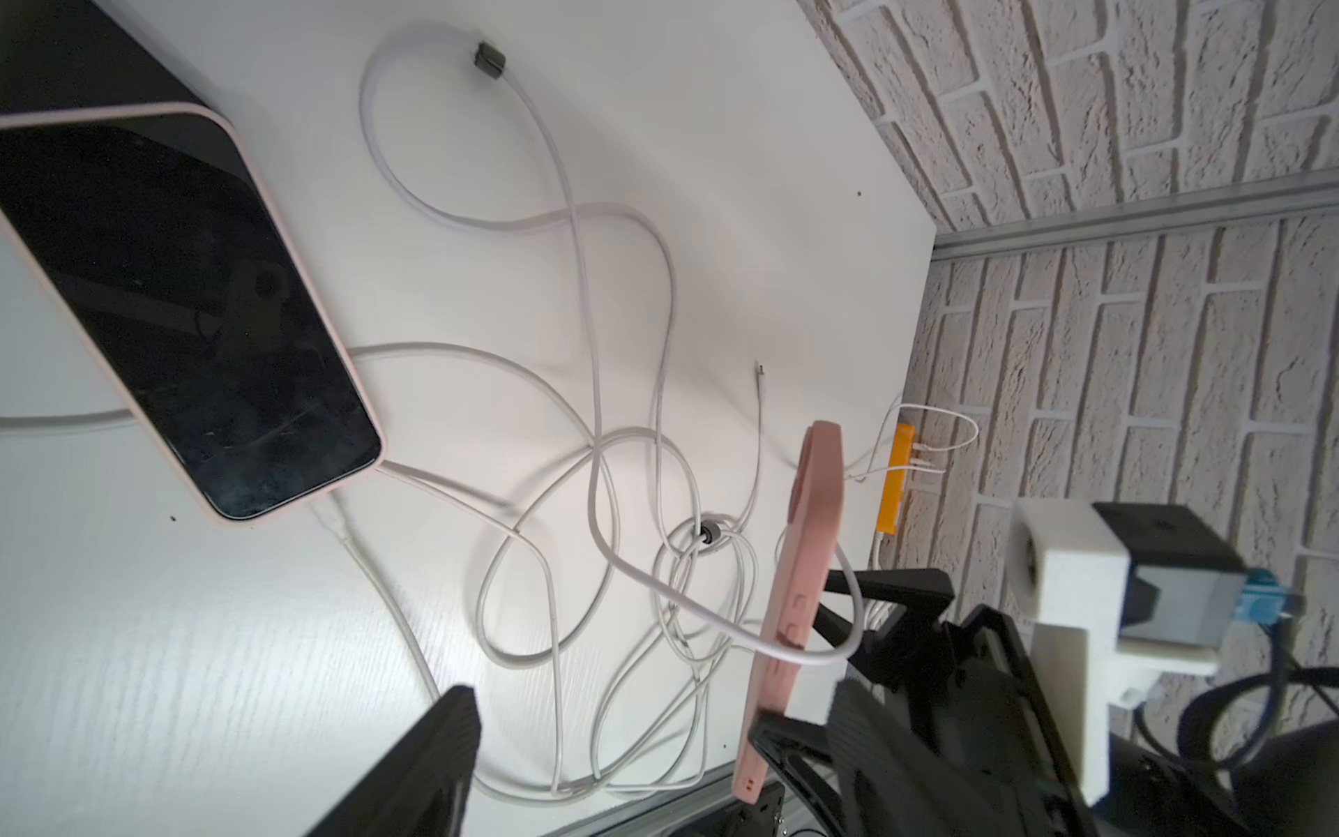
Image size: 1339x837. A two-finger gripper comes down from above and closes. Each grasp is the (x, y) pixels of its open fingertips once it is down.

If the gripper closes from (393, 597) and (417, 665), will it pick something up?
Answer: No

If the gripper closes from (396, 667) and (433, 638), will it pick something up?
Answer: Yes

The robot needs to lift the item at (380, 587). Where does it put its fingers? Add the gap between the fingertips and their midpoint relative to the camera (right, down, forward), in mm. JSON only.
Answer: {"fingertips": [[363, 658], [443, 608]], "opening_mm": 44, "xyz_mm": [-146, 109, 268]}

